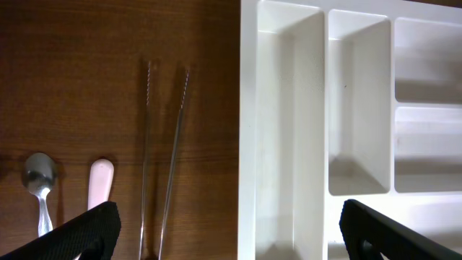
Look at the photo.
TCP to the thin metal utensil @ (180, 112) along tool axis	6.8 in
the spoon @ (39, 176) ahead of fingertips along the gripper's pointing direction	4.5 in
the spoon @ (39, 176) horizontal side vs hand	left
